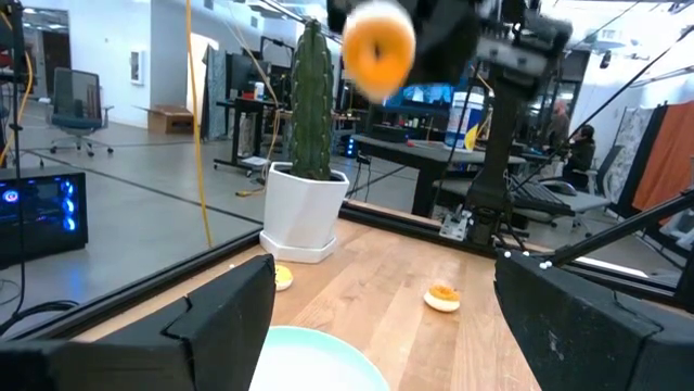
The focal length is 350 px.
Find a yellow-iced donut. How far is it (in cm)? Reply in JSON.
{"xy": [380, 39], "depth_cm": 19.8}
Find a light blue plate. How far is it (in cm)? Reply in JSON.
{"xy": [309, 362], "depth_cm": 34.5}
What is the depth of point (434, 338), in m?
0.427
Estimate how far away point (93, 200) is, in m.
2.871
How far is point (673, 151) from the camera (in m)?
4.085
